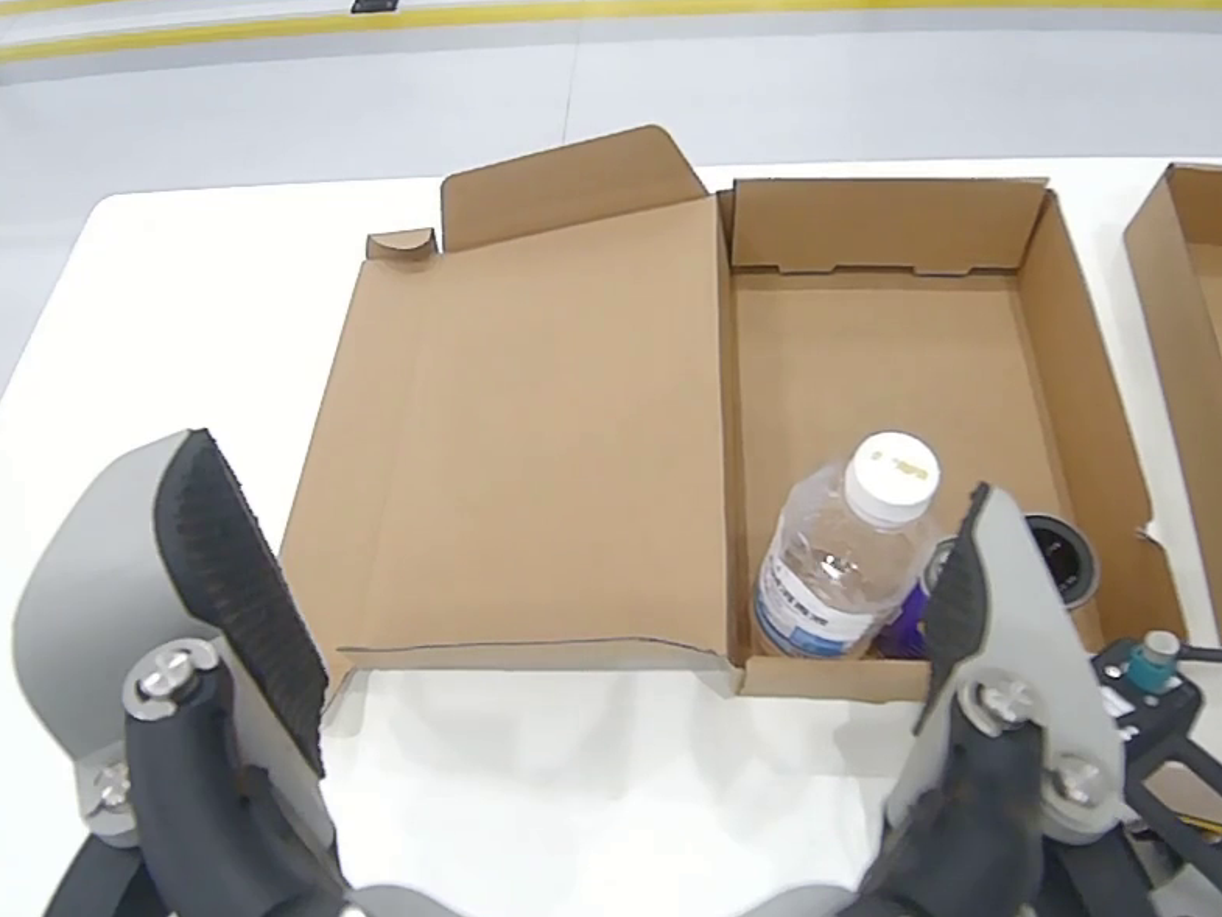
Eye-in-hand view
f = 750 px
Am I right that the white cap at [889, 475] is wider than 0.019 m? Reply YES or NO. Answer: YES
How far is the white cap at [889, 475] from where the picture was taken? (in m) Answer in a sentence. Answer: I'd say 0.263 m.
